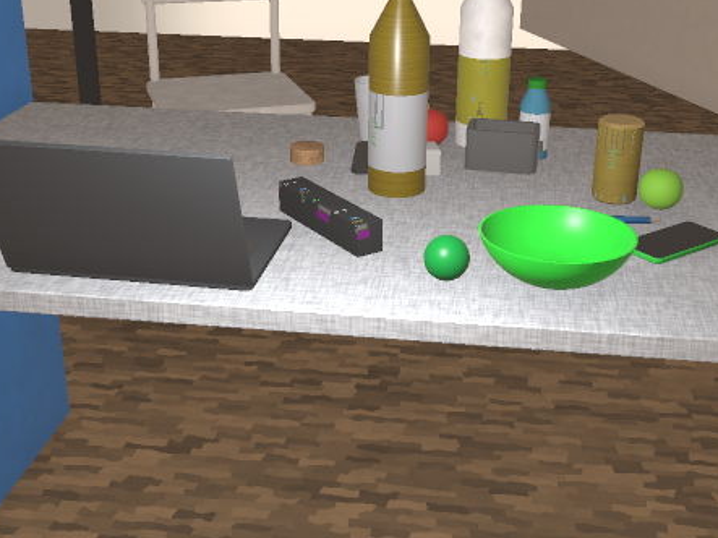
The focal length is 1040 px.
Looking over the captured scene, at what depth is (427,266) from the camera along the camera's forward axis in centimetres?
126.4

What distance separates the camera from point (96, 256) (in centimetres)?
125.0

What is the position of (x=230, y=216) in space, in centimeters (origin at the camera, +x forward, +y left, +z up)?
(116.8, 14.3, 5.9)

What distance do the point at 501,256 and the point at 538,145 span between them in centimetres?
49.6

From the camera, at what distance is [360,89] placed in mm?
1765

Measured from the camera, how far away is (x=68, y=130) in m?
1.85

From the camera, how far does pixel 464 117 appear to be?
1761 mm

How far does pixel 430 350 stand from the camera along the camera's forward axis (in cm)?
258.9

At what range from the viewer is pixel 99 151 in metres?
1.13

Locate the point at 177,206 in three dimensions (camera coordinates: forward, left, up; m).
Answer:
(1.171, 0.204, 0.070)

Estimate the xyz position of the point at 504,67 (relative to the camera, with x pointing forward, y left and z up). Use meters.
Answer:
(1.724, -0.243, 0.336)

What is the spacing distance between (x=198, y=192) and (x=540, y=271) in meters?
0.40

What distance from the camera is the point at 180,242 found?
1209 millimetres

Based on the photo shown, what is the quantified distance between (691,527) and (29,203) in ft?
4.52

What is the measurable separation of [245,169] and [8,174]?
531 millimetres

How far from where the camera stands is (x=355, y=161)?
1.68 meters
